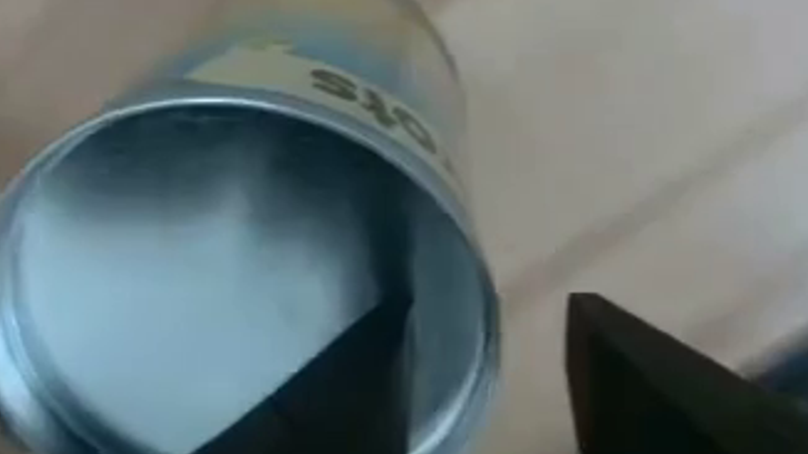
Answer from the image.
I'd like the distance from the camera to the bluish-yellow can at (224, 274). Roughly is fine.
approximately 12 cm
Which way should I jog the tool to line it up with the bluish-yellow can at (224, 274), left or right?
left
